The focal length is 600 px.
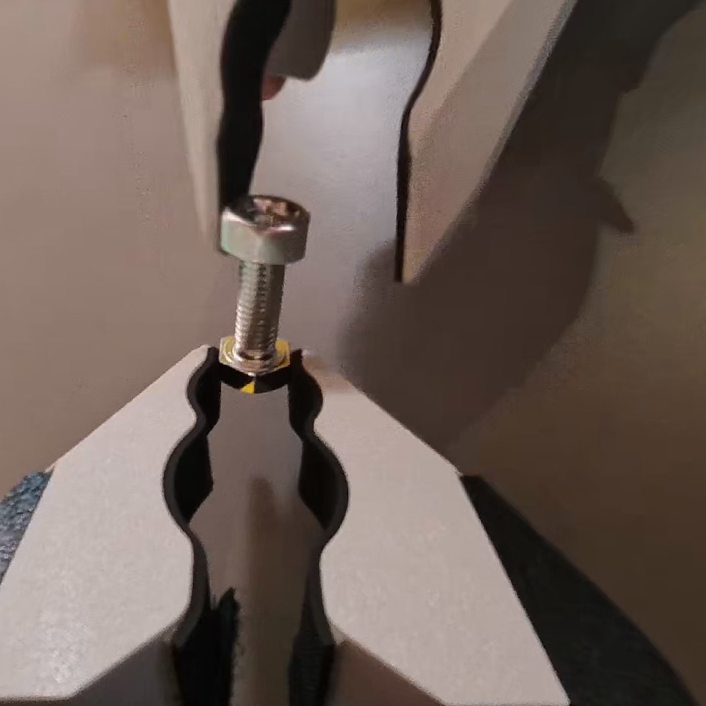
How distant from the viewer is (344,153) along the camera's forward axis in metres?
0.20

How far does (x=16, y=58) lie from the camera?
0.30 m

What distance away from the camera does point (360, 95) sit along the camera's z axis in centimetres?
20.8

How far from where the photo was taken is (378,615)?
71mm

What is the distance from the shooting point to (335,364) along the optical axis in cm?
16.4

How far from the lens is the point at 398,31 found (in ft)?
0.71

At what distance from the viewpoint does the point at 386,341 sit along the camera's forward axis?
0.16m

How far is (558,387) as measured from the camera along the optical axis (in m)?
0.14
